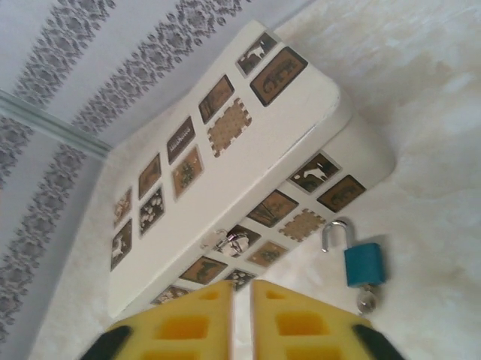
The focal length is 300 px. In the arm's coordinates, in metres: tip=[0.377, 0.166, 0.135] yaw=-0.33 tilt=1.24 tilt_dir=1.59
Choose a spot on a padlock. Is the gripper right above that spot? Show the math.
Padlock: pixel (363, 258)
Going straight down, the gripper lands at: (399, 340)
Offset right in the image ≈ -0.003 m
Offset up in the image ≈ 0.046 m
Image right, in the arm's axes = (cos(yaw), sin(yaw)) = (cos(-0.33), sin(-0.33)) = (0.946, -0.324)
Image up, in the arm's axes = (-sin(yaw), cos(yaw)) = (0.324, 0.946)
Move = offset right × image right + offset up × image up = -0.003 × (0.946, -0.324) + 0.046 × (0.324, 0.946) = (0.012, 0.044) m
New position = tip + move = (0.377, 0.166) + (0.012, 0.044) = (0.389, 0.210) m
Distance to move = √(0.012² + 0.044²) = 0.046 m
Lined up (within 0.02 m)? 0.046 ≥ 0.02, so no
